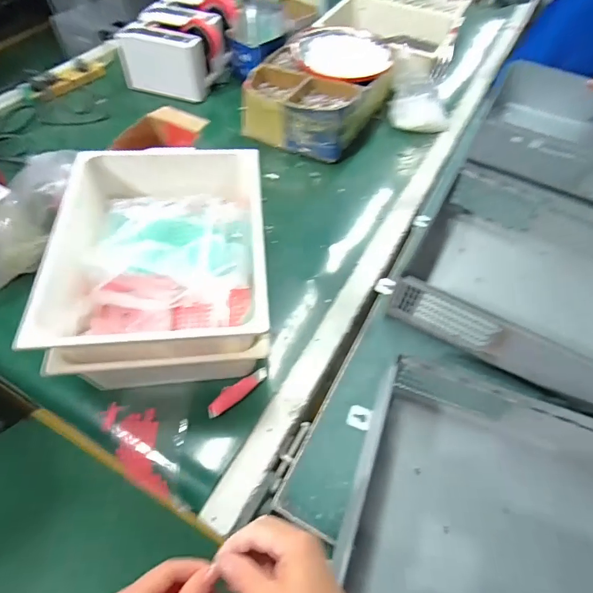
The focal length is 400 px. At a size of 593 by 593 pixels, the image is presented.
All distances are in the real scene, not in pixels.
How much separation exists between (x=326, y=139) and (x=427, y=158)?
26.4cm

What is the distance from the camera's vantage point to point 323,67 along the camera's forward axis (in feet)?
3.248

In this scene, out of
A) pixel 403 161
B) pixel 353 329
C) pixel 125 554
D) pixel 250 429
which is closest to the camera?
pixel 250 429

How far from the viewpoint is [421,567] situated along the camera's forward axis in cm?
49.6

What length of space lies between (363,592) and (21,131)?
117.8 centimetres

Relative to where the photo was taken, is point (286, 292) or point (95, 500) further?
point (95, 500)

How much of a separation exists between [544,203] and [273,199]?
53.0cm

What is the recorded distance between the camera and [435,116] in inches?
40.13

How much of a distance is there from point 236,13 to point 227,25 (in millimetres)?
48

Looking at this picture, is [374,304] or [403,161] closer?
[374,304]

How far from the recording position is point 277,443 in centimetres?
56.9

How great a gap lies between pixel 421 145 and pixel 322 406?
73.8 cm

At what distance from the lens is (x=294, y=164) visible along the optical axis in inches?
37.50

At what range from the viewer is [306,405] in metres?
0.602

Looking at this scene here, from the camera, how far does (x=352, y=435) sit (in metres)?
0.577

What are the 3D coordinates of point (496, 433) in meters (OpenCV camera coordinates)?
(0.283, 0.194, 0.564)

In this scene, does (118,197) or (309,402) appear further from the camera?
(118,197)

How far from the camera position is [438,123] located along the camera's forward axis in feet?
3.299

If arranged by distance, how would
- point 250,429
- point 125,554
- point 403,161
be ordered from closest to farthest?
point 250,429, point 403,161, point 125,554

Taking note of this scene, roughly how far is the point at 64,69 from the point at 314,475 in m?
1.193

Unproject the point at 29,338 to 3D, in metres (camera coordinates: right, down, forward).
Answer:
(-0.306, 0.048, 0.458)

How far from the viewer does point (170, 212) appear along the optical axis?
69.4 cm

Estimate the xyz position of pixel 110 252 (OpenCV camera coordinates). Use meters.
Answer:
(-0.270, -0.064, 0.581)
